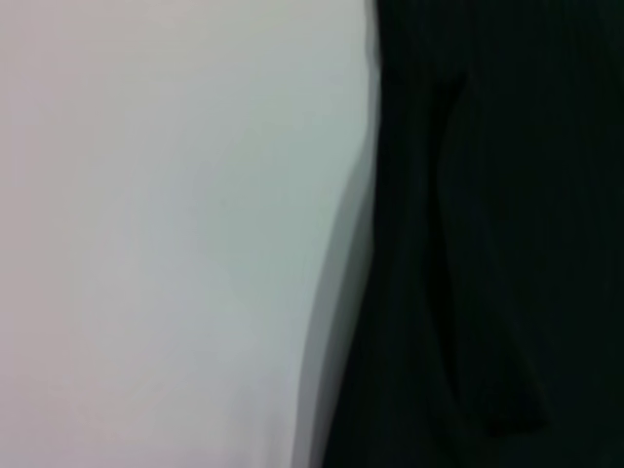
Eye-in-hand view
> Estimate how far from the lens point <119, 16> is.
Roughly 0.208 metres
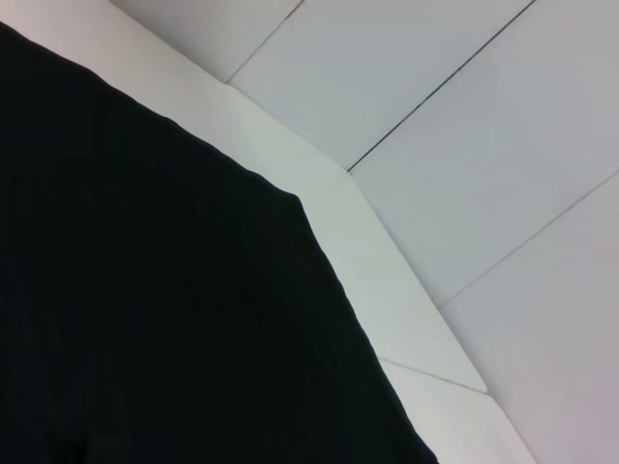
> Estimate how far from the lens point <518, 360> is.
Roughly 0.993 metres
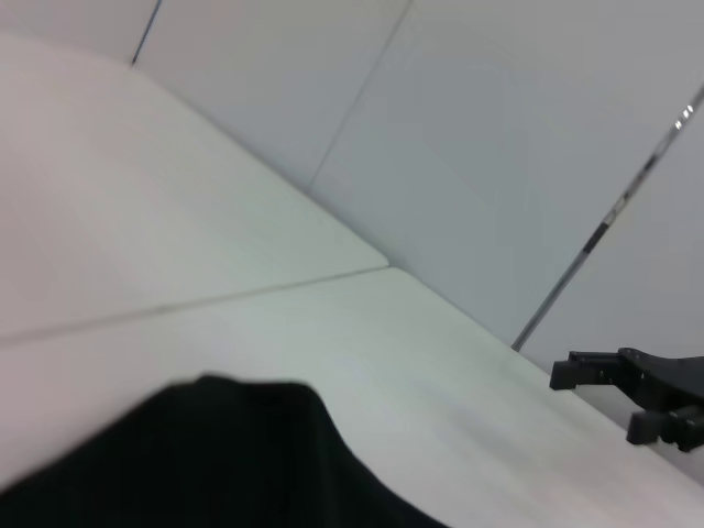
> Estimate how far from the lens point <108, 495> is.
Roughly 0.330 metres
